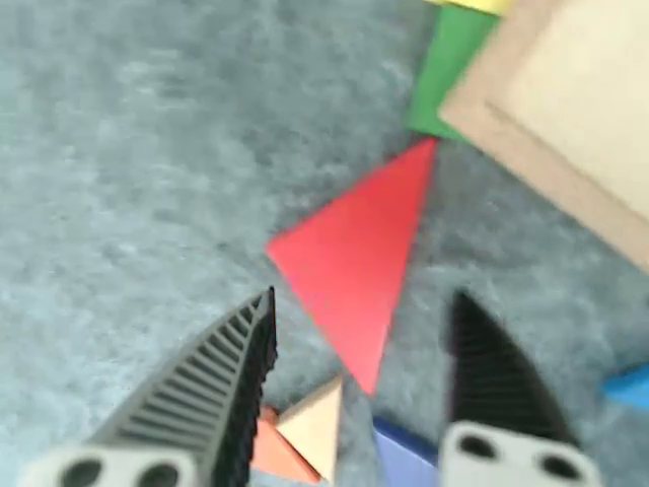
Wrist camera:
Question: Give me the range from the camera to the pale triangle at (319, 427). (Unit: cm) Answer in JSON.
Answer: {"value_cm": 17.7}

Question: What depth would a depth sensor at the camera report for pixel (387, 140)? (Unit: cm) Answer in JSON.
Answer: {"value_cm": 15.6}

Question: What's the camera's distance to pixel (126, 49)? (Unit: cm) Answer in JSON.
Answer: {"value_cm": 16.3}

